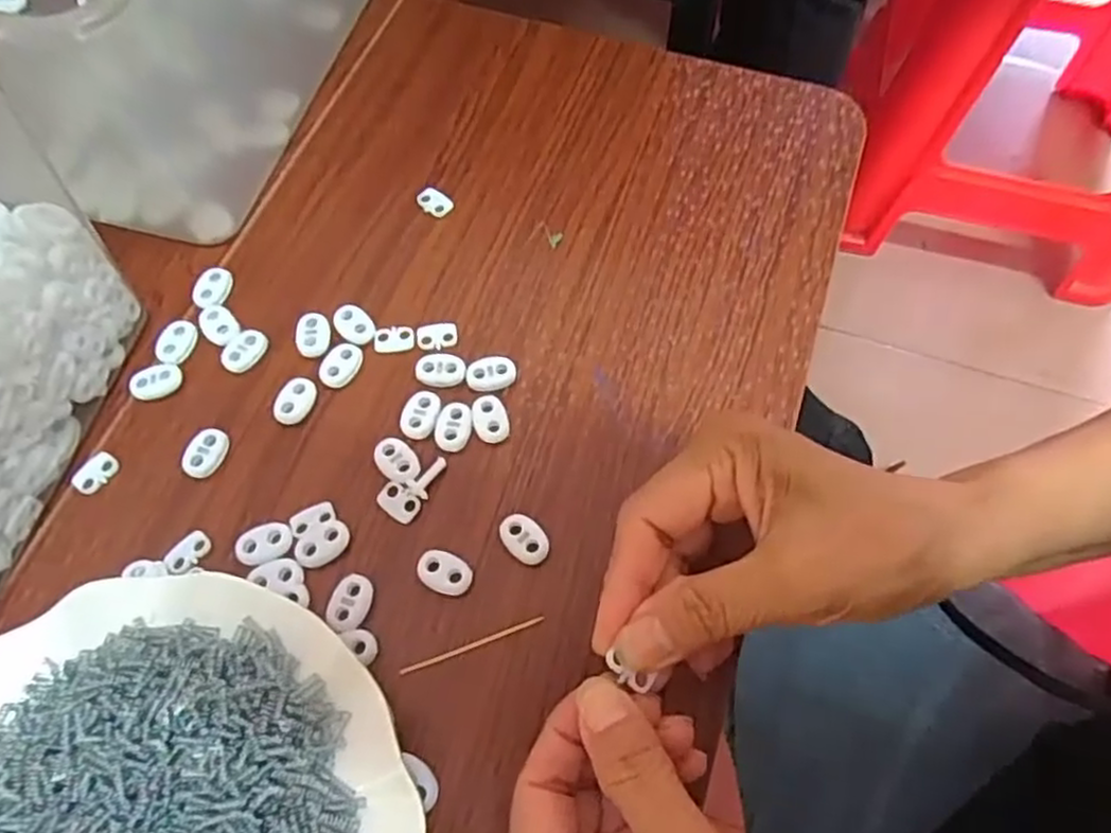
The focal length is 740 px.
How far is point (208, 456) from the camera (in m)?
0.323
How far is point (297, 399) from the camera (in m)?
0.333
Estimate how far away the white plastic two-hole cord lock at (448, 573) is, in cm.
30.2
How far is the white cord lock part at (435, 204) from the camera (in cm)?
38.8
